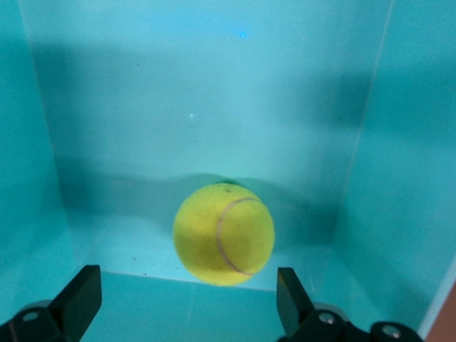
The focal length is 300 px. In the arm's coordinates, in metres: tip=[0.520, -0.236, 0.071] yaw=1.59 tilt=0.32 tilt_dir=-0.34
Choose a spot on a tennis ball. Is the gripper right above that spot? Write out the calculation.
Tennis ball: at (223, 233)
Spot straight below the gripper: (194, 259)
Offset right in the image ≈ 0.016 m
Offset up in the image ≈ 0.019 m
Image right, in the arm's axes = (cos(yaw), sin(yaw)) = (cos(1.59), sin(1.59)) = (-0.019, 1.000)
Image up, in the arm's axes = (-sin(yaw), cos(yaw)) = (-1.000, -0.019)
Move = offset right × image right + offset up × image up = 0.016 × (-0.019, 1.000) + 0.019 × (-1.000, -0.019) = (-0.019, 0.016) m
New position = tip + move = (0.520, -0.236) + (-0.019, 0.016) = (0.501, -0.220) m
Distance to move = √((-0.019)² + 0.016²) = 0.025 m
Lined up (within 0.02 m)? 0.025 ≥ 0.02, so no
